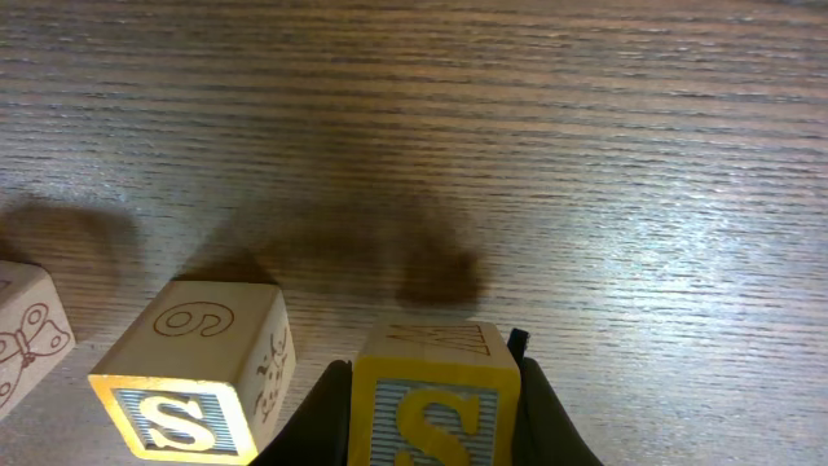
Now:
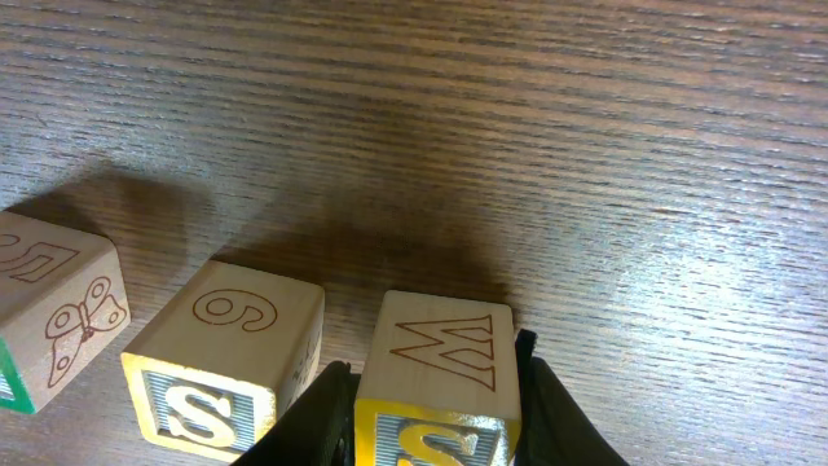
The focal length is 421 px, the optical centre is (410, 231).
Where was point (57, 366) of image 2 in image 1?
[0, 393]
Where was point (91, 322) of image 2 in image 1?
[30, 348]
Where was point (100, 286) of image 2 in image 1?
[36, 313]
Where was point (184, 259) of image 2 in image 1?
[120, 279]
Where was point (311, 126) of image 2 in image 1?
[213, 146]
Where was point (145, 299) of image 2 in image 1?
[86, 321]
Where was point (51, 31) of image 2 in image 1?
out of view
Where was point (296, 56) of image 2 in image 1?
[189, 84]
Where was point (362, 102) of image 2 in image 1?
[256, 122]
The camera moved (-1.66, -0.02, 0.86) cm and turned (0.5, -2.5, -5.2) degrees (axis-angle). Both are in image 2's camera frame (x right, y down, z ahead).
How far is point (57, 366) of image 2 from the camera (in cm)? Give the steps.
Same point in image 1: (0, 393)
Lens distortion: small
Without the rotation = (0, 393) rotated by (-0.5, 2.5, 5.2) degrees = (21, 355)
Disparity in x = 21 - 57 = -36 px
Pixels from centre = 21 - 410 = -389 px
Depth = (focal length * move right - pixels from centre * move ahead) / disparity = (421 * (-1.66) - (-389) * 0.86) / (-36) = (-698.86 - (-334.54)) / (-36) = -364.32 / (-36) = 10.1 cm
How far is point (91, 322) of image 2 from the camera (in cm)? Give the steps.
Same point in image 1: (30, 348)
Lens distortion: small
Without the rotation = (30, 348) rotated by (-0.5, 2.5, 5.2) degrees = (53, 315)
Disparity in x = 53 - 91 = -38 px
Pixels from centre = 53 - 410 = -357 px
Depth = (focal length * move right - pixels from centre * move ahead) / disparity = (421 * (-1.66) - (-357) * 0.86) / (-38) = (-698.86 - (-307.02)) / (-38) = -391.84 / (-38) = 10.3 cm
